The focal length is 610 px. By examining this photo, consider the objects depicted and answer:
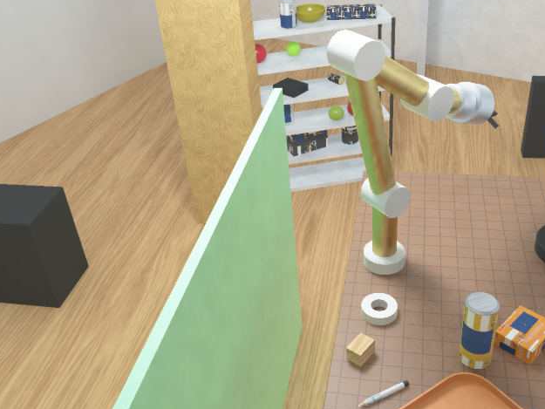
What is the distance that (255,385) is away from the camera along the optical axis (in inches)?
55.21

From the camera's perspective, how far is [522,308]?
109.5cm

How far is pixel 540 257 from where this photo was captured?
1240 mm

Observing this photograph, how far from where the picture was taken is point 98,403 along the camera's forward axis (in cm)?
180.5

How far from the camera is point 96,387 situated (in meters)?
1.85

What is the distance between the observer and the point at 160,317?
0.89m

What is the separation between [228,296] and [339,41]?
0.51 meters

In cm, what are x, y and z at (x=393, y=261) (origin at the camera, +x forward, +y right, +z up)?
(122.9, 24.4, -11.4)

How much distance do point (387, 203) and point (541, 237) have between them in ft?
1.18

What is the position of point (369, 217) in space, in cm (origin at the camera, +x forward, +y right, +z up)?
(141.5, 22.5, -3.0)

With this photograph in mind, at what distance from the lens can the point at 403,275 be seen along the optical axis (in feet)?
4.08

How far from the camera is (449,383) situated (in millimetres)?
1010
